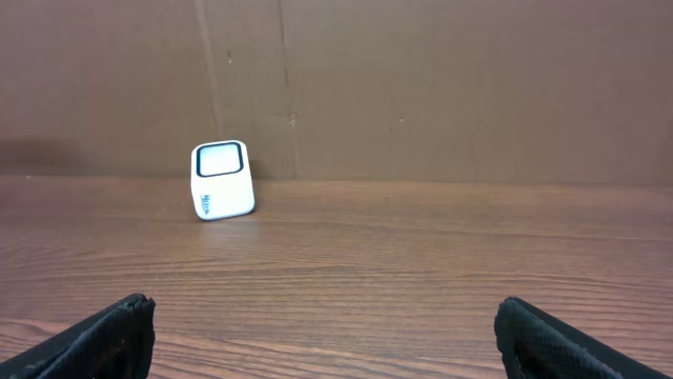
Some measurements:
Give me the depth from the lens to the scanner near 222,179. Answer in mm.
Estimated at 520 millimetres.

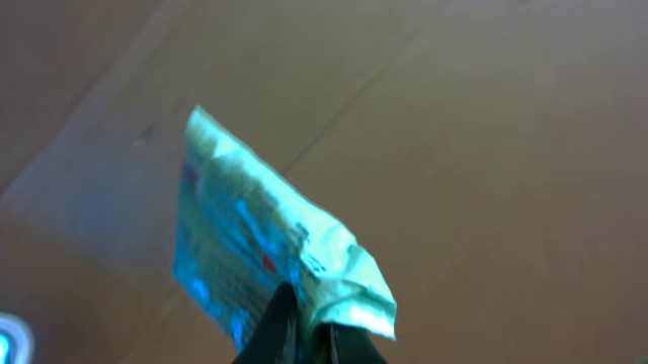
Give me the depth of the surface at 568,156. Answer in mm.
Estimated at 323 millimetres.

